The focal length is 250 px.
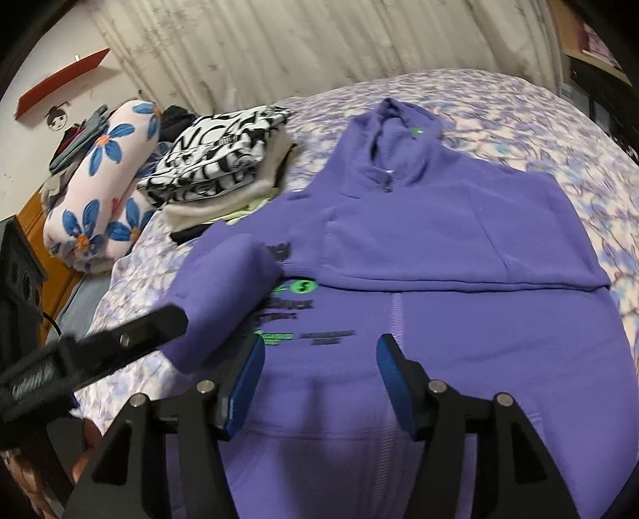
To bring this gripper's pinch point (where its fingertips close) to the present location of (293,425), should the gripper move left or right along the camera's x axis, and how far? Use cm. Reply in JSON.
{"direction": "left", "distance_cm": 2.3}

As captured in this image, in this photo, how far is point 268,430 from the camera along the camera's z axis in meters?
0.169

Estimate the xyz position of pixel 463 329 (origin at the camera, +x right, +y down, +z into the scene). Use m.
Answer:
(0.117, 0.044, 0.172)

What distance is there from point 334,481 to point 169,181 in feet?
1.639

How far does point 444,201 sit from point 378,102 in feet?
1.691

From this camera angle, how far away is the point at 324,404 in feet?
0.570

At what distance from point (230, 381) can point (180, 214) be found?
464 millimetres

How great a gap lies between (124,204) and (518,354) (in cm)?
97.6

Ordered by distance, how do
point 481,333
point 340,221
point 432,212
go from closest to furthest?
point 481,333 < point 432,212 < point 340,221

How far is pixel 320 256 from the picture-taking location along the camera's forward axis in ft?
0.893

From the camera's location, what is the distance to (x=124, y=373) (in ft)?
0.898

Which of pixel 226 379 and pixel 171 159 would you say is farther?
pixel 171 159

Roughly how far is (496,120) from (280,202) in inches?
19.97

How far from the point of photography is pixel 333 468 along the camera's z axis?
0.130 metres

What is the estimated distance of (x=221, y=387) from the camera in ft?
0.253

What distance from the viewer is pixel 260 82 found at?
1014 millimetres

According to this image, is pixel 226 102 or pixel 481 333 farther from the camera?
pixel 226 102

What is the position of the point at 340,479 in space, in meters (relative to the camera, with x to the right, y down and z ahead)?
(0.014, 0.139, 0.122)

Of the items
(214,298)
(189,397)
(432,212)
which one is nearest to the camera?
(189,397)

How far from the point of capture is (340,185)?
1.153ft

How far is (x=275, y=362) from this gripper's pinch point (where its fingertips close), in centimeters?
10.4

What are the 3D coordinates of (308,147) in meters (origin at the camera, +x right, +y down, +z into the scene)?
(-0.028, -0.297, 0.515)

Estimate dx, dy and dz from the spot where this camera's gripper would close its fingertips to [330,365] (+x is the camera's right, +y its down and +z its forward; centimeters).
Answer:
(0.7, 4.0, 6.6)

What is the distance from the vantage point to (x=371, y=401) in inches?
6.42

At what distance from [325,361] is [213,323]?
0.106 metres

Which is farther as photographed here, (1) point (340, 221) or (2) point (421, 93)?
(2) point (421, 93)

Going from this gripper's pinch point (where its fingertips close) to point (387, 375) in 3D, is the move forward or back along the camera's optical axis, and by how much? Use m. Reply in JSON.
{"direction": "back", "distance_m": 0.029}
